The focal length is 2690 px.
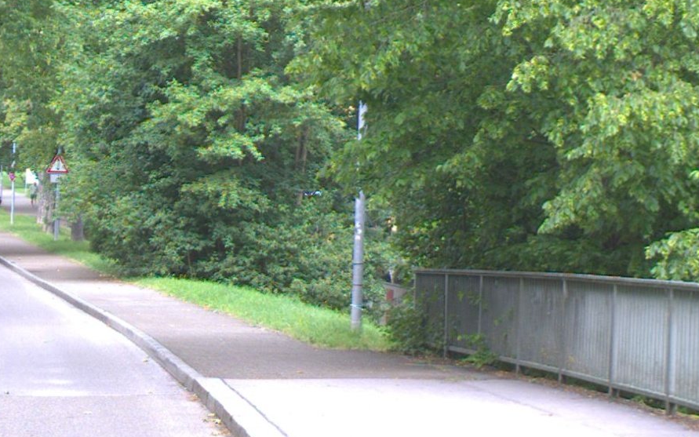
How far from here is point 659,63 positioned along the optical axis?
2282 centimetres

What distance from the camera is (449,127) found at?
2585cm

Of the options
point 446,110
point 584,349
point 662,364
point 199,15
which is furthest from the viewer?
point 199,15

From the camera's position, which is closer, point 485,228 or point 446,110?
point 446,110

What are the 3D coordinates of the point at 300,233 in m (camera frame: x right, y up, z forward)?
(-1.11, -0.33, 61.27)

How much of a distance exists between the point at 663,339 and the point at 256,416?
11.2 feet

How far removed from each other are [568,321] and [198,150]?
36216 mm

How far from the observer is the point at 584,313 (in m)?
24.1

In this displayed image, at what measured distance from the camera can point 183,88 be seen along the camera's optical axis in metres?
62.7

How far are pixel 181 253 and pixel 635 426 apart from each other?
44254mm

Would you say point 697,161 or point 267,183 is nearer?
point 697,161

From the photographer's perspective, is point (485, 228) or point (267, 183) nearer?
point (485, 228)

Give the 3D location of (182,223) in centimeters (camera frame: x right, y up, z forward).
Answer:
(-384, -10, 6176)

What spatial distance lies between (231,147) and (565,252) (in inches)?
1373

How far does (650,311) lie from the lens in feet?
70.2

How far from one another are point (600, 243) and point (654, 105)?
11.9 ft

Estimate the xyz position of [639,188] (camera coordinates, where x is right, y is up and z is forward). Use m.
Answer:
(2.43, 0.25, 22.74)

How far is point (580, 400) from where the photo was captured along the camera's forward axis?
70.8 ft

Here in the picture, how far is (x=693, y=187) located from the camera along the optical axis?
74.4 ft

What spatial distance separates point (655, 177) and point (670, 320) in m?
1.94

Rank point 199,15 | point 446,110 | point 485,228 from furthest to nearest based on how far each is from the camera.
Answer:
point 199,15
point 485,228
point 446,110

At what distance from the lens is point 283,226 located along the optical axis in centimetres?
6148

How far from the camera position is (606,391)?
22.7 meters
